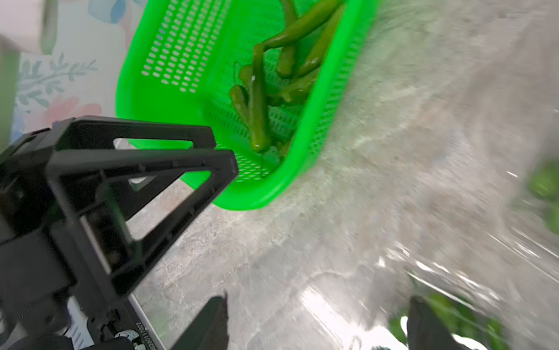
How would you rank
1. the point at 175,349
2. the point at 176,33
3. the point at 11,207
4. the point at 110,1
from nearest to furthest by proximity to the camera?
the point at 175,349
the point at 11,207
the point at 176,33
the point at 110,1

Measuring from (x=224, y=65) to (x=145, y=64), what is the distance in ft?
0.304

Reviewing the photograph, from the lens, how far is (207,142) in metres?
0.226

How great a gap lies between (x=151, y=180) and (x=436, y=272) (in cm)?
23.3

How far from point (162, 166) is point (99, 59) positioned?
447 millimetres

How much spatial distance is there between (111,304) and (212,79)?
12.60 inches

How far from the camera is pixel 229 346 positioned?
0.370 m

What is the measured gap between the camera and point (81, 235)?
14.3 centimetres

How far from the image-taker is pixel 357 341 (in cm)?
29.4

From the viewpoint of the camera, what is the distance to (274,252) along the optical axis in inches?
13.87

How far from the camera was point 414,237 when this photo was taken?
0.274 meters

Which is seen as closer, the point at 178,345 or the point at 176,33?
the point at 178,345

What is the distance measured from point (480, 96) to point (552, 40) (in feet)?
0.232

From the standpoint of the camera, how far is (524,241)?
229 mm

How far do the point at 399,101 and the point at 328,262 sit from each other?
164 millimetres

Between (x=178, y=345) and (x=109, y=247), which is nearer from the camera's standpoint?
(x=178, y=345)

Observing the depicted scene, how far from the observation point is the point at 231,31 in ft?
1.367

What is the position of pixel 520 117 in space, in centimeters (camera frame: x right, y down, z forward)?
(20.3, -4.4, 23.5)

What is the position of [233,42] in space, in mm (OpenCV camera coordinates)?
(-61, -166, 414)

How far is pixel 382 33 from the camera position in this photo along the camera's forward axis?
1.011 ft

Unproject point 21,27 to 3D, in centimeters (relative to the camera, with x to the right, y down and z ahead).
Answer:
(-10.3, -5.7, 13.6)

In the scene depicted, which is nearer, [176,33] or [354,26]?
[354,26]

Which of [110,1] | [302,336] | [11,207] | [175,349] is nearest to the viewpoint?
[175,349]
